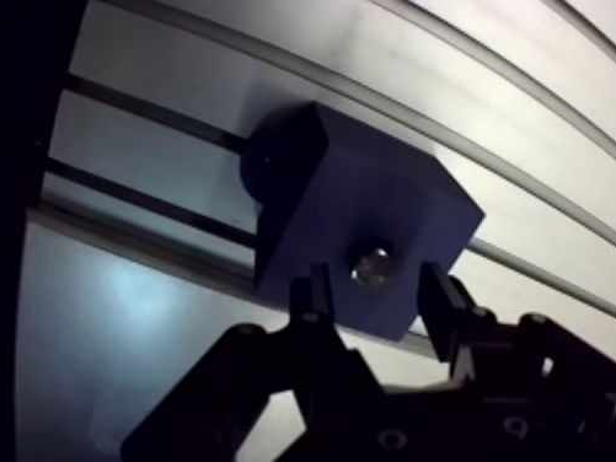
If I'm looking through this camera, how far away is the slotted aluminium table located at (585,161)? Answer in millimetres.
256 millimetres

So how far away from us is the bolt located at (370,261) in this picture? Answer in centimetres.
18.3 centimetres

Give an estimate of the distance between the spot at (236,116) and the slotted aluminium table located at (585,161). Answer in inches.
8.3 inches

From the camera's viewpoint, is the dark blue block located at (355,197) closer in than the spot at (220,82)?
yes

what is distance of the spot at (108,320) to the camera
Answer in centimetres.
27.2 centimetres

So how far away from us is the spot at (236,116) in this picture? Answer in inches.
9.1 inches

